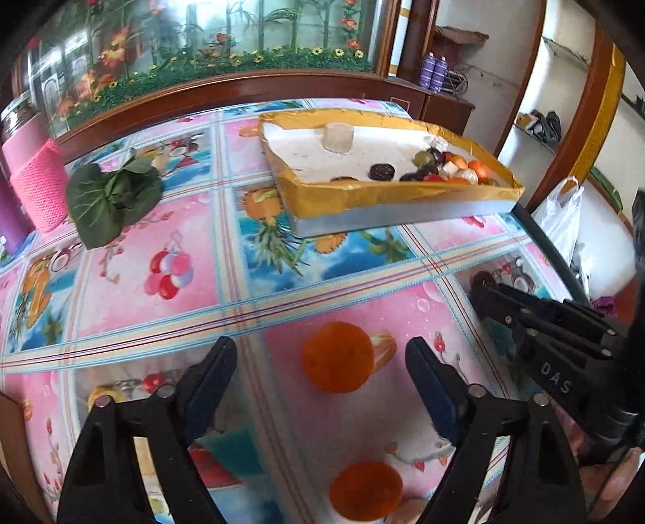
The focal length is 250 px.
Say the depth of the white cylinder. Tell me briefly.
The camera is separated from the white cylinder by 10.2 in.

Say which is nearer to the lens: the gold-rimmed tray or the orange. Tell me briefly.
Of the gold-rimmed tray and the orange, the camera is closer to the orange.

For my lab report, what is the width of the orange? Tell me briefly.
To grasp the orange, the gripper must open about 1.4 in.

